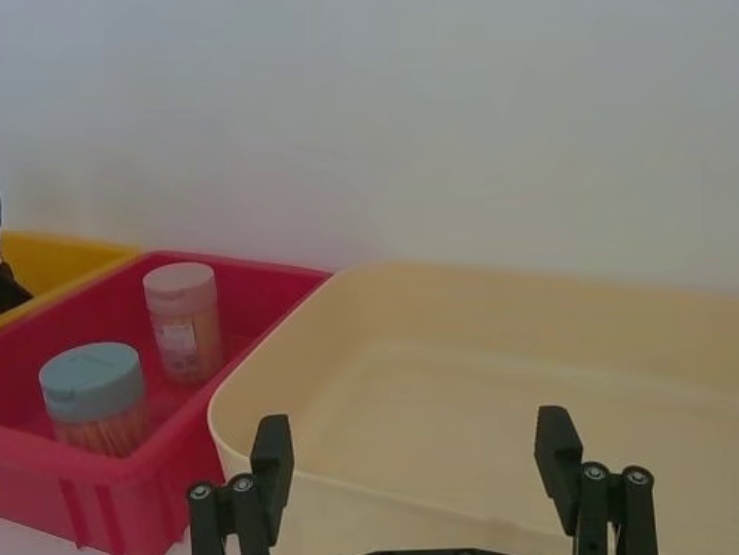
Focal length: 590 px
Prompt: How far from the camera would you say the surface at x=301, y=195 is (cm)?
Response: I'd say 48.1 cm.

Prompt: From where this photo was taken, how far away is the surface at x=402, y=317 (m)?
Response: About 0.469 m.

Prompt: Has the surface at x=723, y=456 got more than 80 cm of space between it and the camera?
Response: no

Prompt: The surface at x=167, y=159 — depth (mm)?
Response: About 501 mm from the camera.

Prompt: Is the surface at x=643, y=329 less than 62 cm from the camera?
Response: yes

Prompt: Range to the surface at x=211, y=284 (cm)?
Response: Estimated at 42.5 cm.

